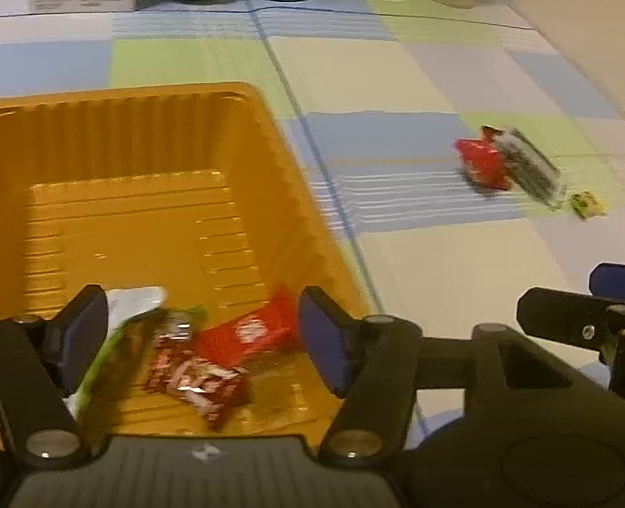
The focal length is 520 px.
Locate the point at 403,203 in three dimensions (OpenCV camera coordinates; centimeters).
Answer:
(7.5, -4.0, 41.7)

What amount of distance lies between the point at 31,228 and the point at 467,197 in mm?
350

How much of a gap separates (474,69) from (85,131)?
0.47 m

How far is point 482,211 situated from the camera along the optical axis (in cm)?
42.9

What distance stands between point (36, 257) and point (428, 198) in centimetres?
30.7

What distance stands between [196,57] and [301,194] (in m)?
0.27

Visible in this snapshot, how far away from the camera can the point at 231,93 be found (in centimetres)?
36.5

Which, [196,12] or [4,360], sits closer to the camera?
[4,360]

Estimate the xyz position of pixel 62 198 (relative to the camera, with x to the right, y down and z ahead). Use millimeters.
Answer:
(-181, -37, 343)

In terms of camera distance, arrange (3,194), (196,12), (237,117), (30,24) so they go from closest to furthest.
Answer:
(3,194), (237,117), (30,24), (196,12)

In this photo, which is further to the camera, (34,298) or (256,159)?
(256,159)

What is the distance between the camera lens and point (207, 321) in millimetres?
312

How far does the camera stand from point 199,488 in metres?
0.06

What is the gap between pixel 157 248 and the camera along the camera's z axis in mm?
338

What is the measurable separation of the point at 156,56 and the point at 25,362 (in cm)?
47.6

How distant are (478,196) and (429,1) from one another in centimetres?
41.4

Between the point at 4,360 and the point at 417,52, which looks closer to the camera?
the point at 4,360

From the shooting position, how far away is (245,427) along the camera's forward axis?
0.903 ft

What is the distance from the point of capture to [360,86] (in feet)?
1.69

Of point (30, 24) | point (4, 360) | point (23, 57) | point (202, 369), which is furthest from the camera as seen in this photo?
point (30, 24)

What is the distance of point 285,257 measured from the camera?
31.8cm

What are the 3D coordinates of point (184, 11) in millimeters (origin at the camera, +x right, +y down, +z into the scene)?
(-148, -290, 555)

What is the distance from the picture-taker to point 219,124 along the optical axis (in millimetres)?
375
